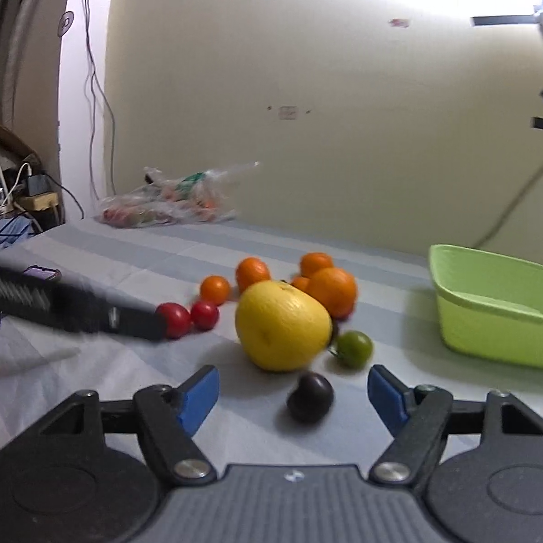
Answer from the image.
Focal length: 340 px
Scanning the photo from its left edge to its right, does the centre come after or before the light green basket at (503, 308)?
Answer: Before
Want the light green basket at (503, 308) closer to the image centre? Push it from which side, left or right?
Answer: Right
